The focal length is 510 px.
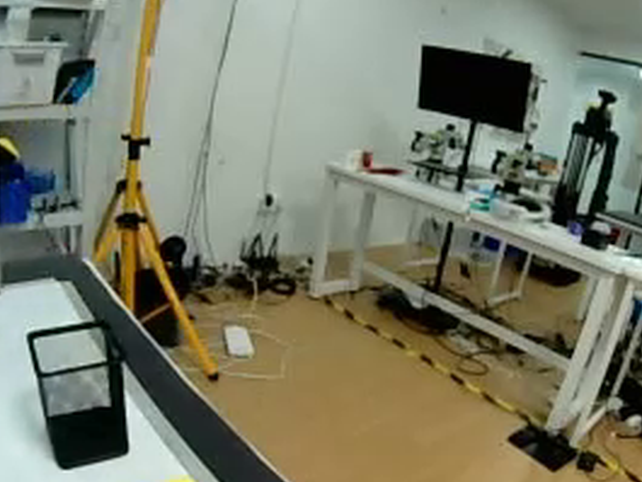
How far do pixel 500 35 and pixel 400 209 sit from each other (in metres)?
1.90

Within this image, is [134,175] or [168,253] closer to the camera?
[134,175]

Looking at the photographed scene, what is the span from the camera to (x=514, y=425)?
1825 millimetres

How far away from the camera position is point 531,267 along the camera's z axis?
401.5cm

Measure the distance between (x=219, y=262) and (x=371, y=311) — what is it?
972 mm

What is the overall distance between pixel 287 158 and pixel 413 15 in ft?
4.75

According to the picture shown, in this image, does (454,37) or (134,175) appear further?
(454,37)

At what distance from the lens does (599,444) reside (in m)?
1.71

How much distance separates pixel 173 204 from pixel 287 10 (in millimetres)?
1289

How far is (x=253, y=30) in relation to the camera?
2.73m

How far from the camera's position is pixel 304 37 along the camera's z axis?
2.96 metres

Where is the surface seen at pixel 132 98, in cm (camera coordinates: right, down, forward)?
(-97.0, -72.8, 240.3)

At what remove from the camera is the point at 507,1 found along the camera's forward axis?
4100 mm

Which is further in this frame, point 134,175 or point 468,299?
point 468,299

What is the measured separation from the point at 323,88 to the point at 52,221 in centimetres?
191.7

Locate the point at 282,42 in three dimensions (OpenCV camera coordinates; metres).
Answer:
(-0.258, -1.172, 2.866)

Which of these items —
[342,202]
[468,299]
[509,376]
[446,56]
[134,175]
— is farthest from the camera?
[342,202]

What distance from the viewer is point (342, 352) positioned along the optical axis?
2.27m

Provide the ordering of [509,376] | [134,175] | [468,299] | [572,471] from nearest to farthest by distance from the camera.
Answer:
[572,471], [134,175], [509,376], [468,299]

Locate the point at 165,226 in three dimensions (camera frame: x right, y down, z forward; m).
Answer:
(-0.864, -0.092, 2.755)

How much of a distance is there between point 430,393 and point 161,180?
5.740 ft

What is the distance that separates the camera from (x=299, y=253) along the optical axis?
3447mm

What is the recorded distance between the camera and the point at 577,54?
207.04 inches
